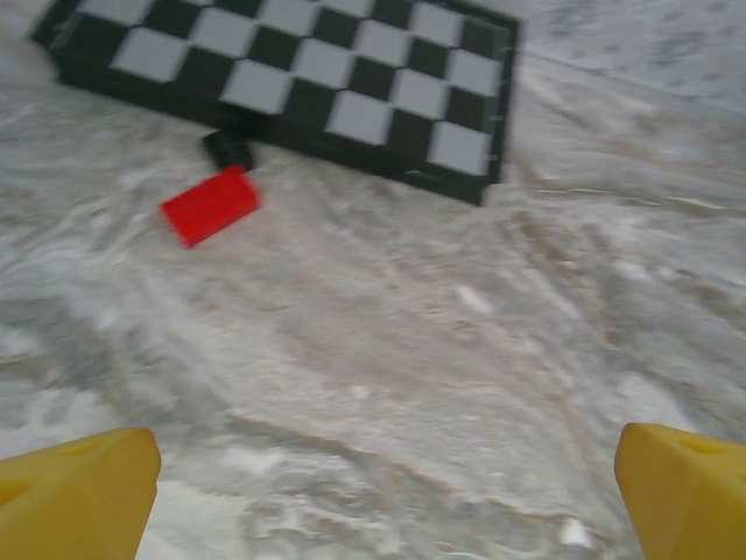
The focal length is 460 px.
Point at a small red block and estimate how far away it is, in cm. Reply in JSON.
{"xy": [203, 210], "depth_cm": 32.2}
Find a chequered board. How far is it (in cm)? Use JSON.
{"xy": [400, 76], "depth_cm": 36.8}
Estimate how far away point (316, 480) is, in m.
0.296
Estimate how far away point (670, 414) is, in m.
0.358
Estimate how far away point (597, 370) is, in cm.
35.9
